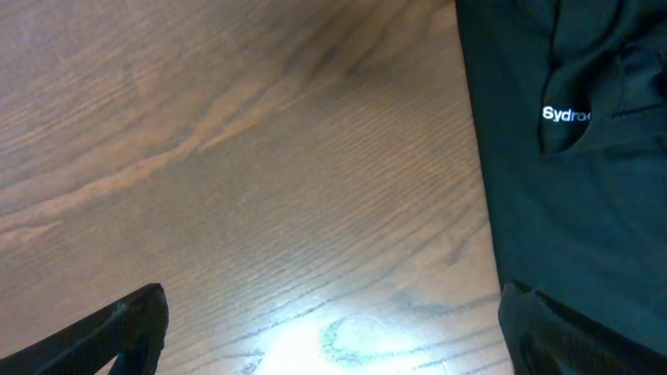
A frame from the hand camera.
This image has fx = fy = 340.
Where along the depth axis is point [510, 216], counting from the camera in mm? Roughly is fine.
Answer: About 273 mm.
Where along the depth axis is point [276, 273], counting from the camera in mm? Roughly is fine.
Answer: About 287 mm.
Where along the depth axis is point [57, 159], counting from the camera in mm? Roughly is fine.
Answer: About 300 mm.
